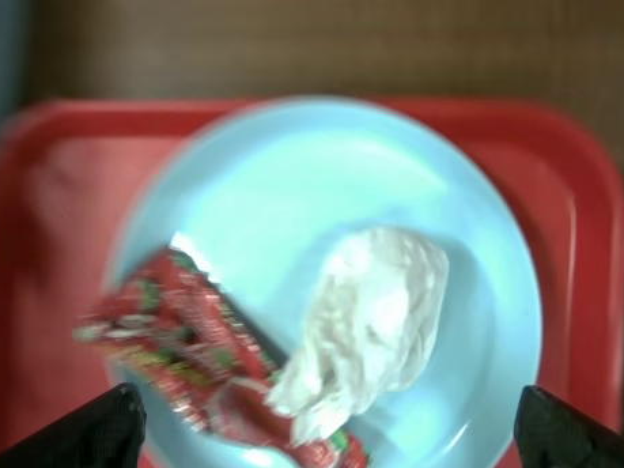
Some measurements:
What would a ruler say the white tissue seen at (x=370, y=324) is, lengthwise?
A: 66 mm
B: 33 mm
C: 93 mm
D: 47 mm
Answer:
C: 93 mm
gripper aperture needed for the white tissue seen at (x=370, y=324)?
A: 54 mm
B: 106 mm
Answer:
A: 54 mm
Distance between the white tissue seen at (x=370, y=324) and the red wrapper seen at (x=162, y=327) please
A: 27 mm
B: 14 mm
C: 94 mm
D: 50 mm
Answer:
C: 94 mm
How far back from the lens is the white tissue seen at (x=370, y=324)?
A: 303 mm
B: 182 mm
Answer:
B: 182 mm
